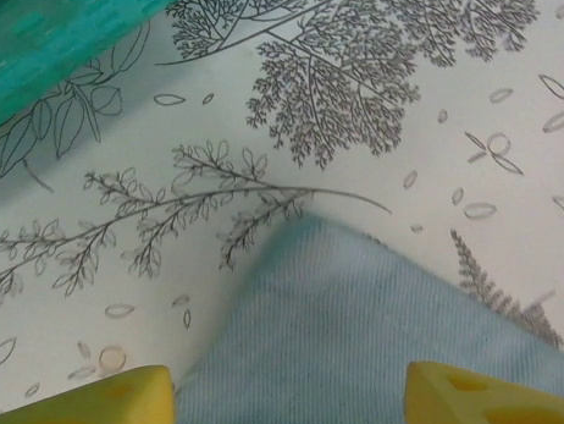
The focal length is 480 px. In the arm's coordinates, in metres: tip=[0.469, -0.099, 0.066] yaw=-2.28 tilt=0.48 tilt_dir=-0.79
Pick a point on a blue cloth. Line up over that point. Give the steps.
Blue cloth: at (289, 411)
Going straight down, the gripper lands at: (281, 333)
Error right in the image ~ 0.002 m
Error up in the image ~ -0.024 m
Image right, in the arm's axes = (cos(yaw), sin(yaw)) = (cos(-2.28), sin(-2.28)) = (-0.651, -0.759)
Image up, in the arm's axes = (-sin(yaw), cos(yaw)) = (0.759, -0.651)
Move = error right * image right + error up * image up = 0.002 * (-0.651, -0.759) + (-0.024) * (0.759, -0.651) = (-0.020, 0.014) m
New position = tip + move = (0.469, -0.099) + (-0.020, 0.014) = (0.449, -0.085) m
Distance to move = sqrt((-0.020)**2 + 0.014**2) = 0.024 m
Lined up already (within 0.02 m)? 0.024 >= 0.02, so no
